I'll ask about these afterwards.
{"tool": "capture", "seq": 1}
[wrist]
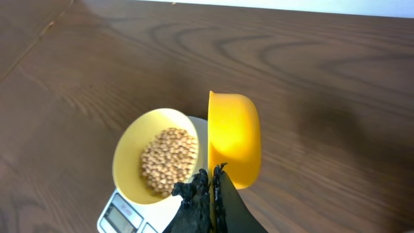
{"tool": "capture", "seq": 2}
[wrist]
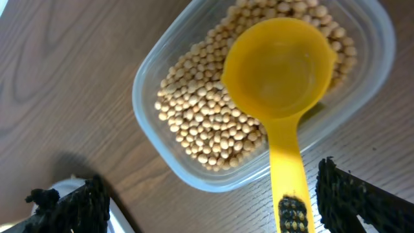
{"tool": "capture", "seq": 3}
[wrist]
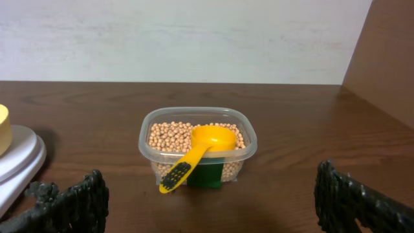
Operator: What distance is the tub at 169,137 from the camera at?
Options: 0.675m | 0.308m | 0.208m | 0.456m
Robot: 0.308m
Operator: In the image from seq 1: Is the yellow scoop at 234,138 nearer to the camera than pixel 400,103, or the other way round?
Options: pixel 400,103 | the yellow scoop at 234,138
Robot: the yellow scoop at 234,138
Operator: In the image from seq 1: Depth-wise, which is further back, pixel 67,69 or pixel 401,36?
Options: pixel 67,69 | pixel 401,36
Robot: pixel 67,69
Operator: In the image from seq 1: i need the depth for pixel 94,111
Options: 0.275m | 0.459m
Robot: 0.459m
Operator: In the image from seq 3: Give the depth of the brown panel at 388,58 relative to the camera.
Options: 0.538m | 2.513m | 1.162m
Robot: 0.538m
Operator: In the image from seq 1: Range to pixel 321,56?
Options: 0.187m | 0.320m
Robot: 0.320m
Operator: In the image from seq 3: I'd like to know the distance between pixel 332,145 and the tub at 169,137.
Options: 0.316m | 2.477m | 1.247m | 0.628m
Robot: 0.316m
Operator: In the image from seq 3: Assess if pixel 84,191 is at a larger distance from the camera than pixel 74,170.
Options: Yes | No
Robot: No
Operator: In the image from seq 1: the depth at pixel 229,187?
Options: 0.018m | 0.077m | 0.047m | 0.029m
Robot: 0.077m
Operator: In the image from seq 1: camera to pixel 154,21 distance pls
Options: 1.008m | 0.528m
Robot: 0.528m
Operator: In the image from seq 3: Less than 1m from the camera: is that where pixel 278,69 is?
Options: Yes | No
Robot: Yes
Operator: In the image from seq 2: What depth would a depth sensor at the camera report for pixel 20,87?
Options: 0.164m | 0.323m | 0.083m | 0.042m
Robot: 0.323m
